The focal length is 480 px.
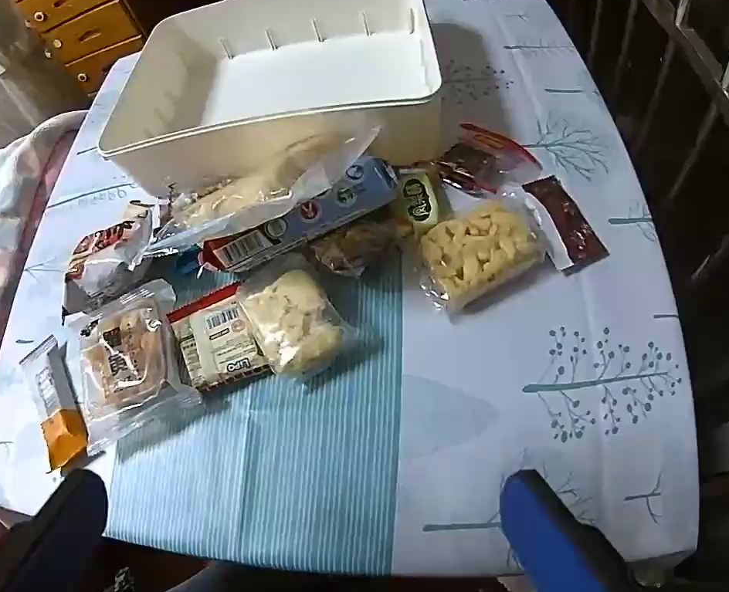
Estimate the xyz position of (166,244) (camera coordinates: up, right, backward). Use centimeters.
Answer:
(3.9, -13.9, -31.3)

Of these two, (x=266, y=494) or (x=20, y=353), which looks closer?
(x=266, y=494)

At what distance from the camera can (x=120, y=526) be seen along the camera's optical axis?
0.311 meters

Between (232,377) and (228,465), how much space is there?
0.221 ft

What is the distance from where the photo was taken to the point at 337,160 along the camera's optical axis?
31.9cm

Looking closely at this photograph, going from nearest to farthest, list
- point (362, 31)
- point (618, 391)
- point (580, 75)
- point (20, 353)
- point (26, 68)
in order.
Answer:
point (618, 391) → point (20, 353) → point (580, 75) → point (362, 31) → point (26, 68)

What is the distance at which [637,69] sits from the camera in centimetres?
54.7

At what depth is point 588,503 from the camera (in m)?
0.280

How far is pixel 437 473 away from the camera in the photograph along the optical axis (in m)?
0.306

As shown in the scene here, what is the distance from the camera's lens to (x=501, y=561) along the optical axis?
10.72 inches

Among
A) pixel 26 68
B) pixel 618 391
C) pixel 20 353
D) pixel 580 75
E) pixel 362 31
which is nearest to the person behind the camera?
pixel 618 391

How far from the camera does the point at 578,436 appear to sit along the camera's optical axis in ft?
0.991

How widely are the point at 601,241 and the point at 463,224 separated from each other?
12.3 centimetres

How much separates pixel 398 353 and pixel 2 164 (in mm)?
956

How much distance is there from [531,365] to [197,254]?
29.6 cm

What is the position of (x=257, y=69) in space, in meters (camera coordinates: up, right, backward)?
(0.284, -0.124, -0.529)

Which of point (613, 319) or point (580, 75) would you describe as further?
point (580, 75)

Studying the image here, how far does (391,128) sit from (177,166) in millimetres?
199

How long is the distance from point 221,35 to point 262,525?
55.5 centimetres

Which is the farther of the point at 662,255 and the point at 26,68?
the point at 26,68

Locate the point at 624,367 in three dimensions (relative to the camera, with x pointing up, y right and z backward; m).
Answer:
(-0.049, 0.199, -0.317)

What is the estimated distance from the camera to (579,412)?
1.015 ft

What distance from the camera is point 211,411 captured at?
0.347 meters
